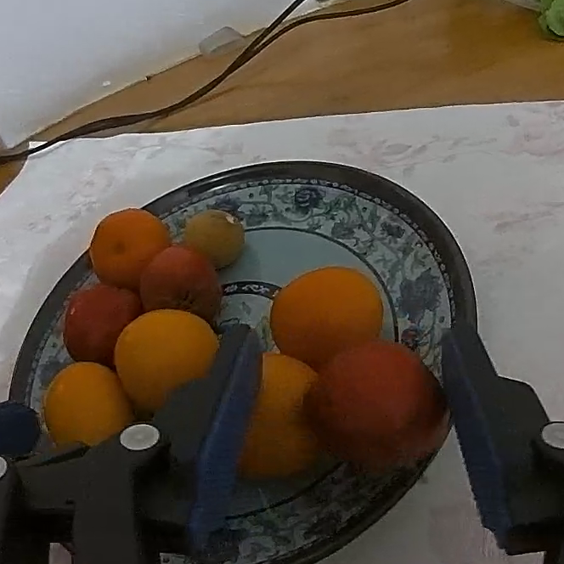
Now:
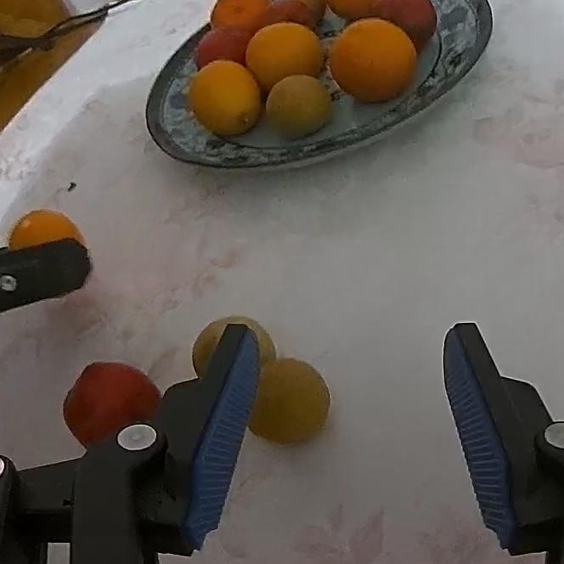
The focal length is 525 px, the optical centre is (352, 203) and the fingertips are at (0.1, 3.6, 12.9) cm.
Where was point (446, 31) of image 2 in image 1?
[406, 320]
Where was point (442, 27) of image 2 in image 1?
[399, 314]
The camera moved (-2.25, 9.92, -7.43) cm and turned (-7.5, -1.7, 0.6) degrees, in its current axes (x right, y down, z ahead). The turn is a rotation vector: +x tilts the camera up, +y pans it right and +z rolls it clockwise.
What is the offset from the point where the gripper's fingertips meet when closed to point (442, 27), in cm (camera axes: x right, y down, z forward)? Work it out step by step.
Match in image 1: (399, 314)
Lens distortion: small
Corrected for the turn = (399, 314) rotated by (7.5, 1.7, -0.6) degrees = (415, 243)
Disparity in y = 243 − 27 = 216 px
Pixels from centre = 243 − 203 = 40 px
Depth = (focal length × move down − pixels from centre × move ahead) / disparity = (525 × 9.92 − 40 × (-7.43)) / 216 = (5208 − (-297.2)) / 216 = 5505.2 / 216 = 25.5 cm
Right of the camera ≈ 4.6 cm
Down from the camera ≈ -9.0 cm
From the fingertips = (right, down, depth) − fingertips = (4.6, -9.0, 25.5) − (0.1, 3.6, 12.9) = (4.5, -12.6, 12.6) cm
Between the fingers? no
